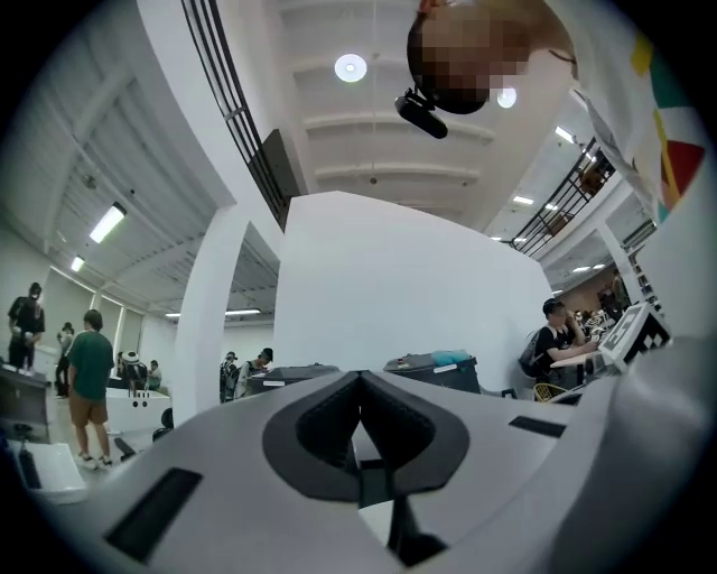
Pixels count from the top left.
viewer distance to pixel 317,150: 429 centimeters
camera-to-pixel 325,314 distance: 178 centimeters
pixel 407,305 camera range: 179 centimeters
